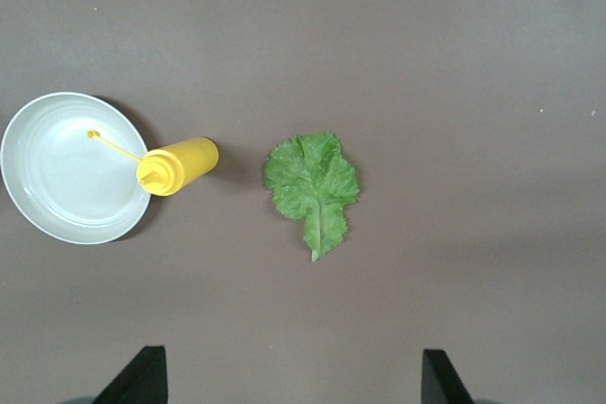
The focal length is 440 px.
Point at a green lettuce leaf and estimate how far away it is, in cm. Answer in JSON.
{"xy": [310, 179], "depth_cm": 56.1}
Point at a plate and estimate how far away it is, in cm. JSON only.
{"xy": [70, 185], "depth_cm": 58.2}
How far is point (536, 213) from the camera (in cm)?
57.7
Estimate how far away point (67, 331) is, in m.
0.639
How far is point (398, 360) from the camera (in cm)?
63.3
